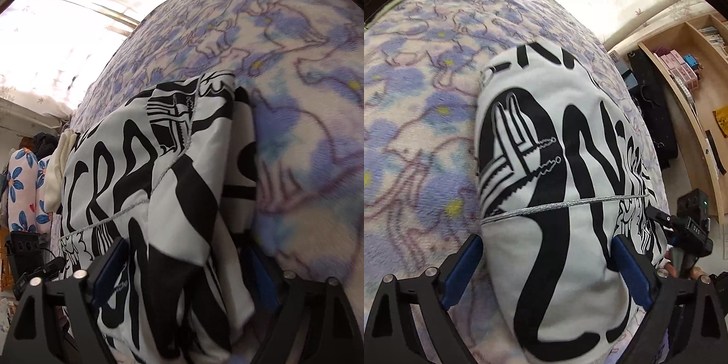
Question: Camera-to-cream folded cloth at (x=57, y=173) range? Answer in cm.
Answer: 49.5cm

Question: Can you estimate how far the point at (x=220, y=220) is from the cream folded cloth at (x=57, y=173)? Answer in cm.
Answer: 62.1cm

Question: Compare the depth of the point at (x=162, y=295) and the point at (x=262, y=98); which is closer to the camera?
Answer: The point at (x=162, y=295)

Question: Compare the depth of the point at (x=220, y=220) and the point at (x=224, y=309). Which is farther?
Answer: The point at (x=220, y=220)

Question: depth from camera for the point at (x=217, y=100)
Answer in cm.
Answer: 9.7cm

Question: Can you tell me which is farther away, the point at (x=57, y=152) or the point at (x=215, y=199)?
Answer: The point at (x=57, y=152)

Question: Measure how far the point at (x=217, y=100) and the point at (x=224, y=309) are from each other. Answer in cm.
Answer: 11.5cm

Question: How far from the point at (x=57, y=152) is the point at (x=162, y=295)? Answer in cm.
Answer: 67.8cm

